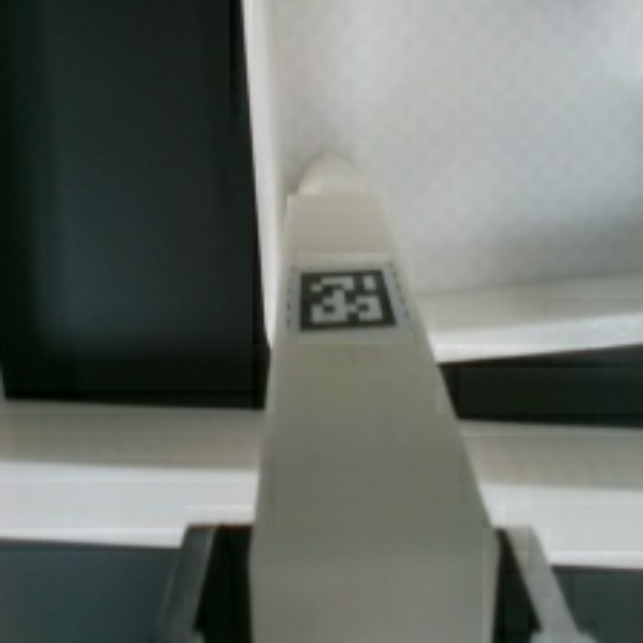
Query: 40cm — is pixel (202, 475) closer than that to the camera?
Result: Yes.
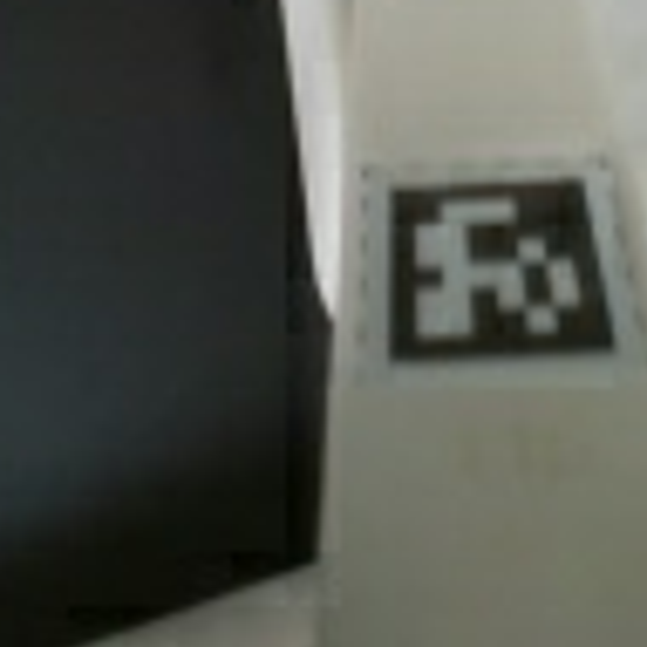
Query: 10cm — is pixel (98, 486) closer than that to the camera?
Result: No.
